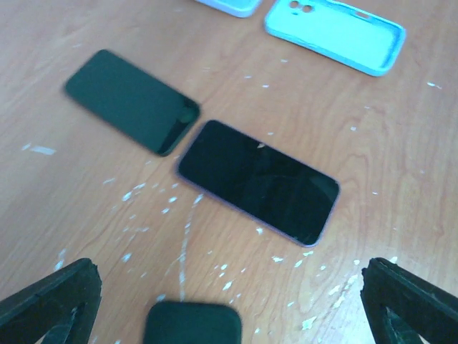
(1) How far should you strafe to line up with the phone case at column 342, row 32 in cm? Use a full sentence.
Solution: Compared with the fingertips, the phone case at column 342, row 32 sits off to the side by 13.3 cm right.
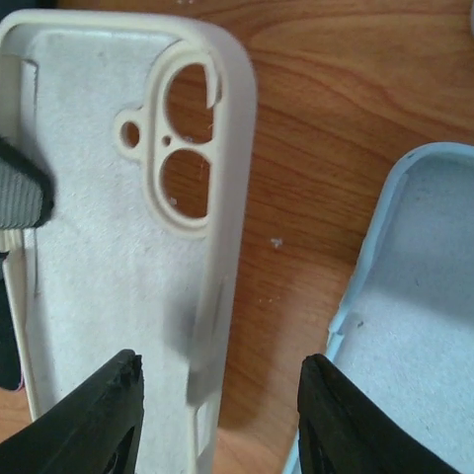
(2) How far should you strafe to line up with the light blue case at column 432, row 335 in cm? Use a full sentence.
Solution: Compared with the fingertips, the light blue case at column 432, row 335 sits off to the side by 6.4 cm right.
